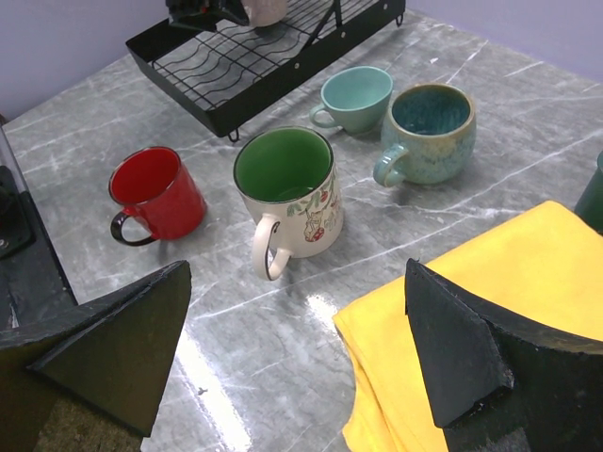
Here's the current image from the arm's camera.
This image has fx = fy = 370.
### Is the strip of image to the left of the red mug narrower than the strip to its right?
yes

### Would the red mug be in the half of this photo touching the neighbouring image if the neighbour went on the right?
no

### If a person has spotted the light teal cup near (356, 94), is looking leftward in the picture the right advice for finding the dark teal cup near (589, 207)?
no

### If the camera pans left, does the dark teal cup near (589, 207) leave the frame later or earlier than whatever is at the centre right now?
earlier

